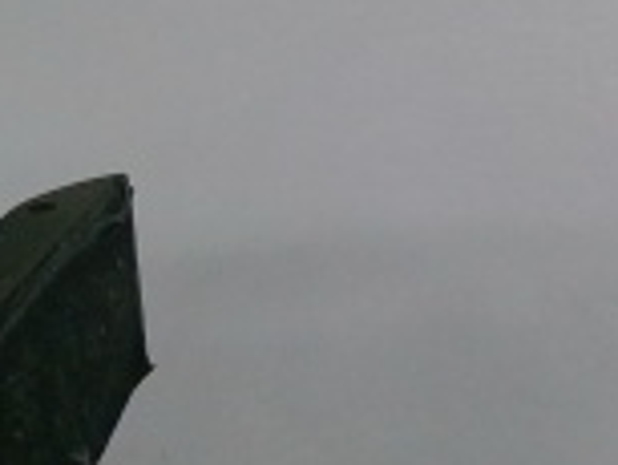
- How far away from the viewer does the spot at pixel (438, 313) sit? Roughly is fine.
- I'd say 17 centimeters.
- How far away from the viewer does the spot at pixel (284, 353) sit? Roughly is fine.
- I'd say 16 centimeters.
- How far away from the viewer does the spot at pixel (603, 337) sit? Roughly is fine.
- I'd say 16 centimeters.
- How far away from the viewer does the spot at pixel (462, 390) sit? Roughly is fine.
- I'd say 16 centimeters.
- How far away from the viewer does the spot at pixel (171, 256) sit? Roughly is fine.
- I'd say 18 centimeters.
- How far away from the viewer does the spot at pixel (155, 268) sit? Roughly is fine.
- I'd say 18 centimeters.
